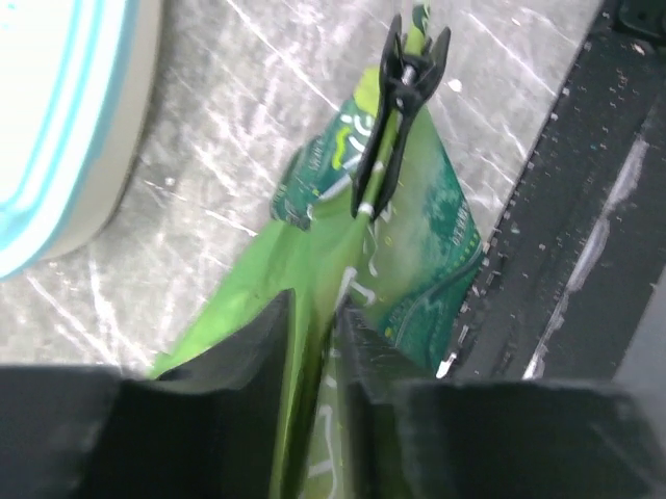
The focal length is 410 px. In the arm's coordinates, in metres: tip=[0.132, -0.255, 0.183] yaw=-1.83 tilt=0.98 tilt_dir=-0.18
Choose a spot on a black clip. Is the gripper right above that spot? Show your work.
Black clip: at (410, 77)
Spot straight below the gripper: (349, 295)
Error right in the picture ≈ 0.034 m
Error up in the picture ≈ 0.082 m
Picture right, in the arm's axes = (cos(yaw), sin(yaw)) = (cos(-1.83), sin(-1.83)) = (-0.256, -0.967)
Picture up, in the arm's axes = (-sin(yaw), cos(yaw)) = (0.967, -0.256)
Move = error right * picture right + error up * picture up = 0.034 * (-0.256, -0.967) + 0.082 * (0.967, -0.256) = (0.071, -0.054) m
New position = tip + move = (0.132, -0.255) + (0.071, -0.054) = (0.203, -0.309) m
Distance to move = sqrt(0.071^2 + (-0.054)^2) = 0.089 m
Lined up (within 0.02 m)? 0.089 >= 0.02, so no
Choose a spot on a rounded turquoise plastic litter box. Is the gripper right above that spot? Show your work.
Rounded turquoise plastic litter box: at (77, 57)
Spot straight below the gripper: (349, 295)
Error right in the picture ≈ -0.160 m
Error up in the picture ≈ 0.142 m
Picture right, in the arm's axes = (cos(yaw), sin(yaw)) = (cos(-1.83), sin(-1.83)) = (-0.256, -0.967)
Picture up, in the arm's axes = (-sin(yaw), cos(yaw)) = (0.967, -0.256)
Move = error right * picture right + error up * picture up = -0.160 * (-0.256, -0.967) + 0.142 * (0.967, -0.256) = (0.178, 0.118) m
New position = tip + move = (0.132, -0.255) + (0.178, 0.118) = (0.310, -0.137) m
Distance to move = sqrt(0.178^2 + 0.118^2) = 0.214 m
Lined up (within 0.02 m)? 0.214 >= 0.02, so no
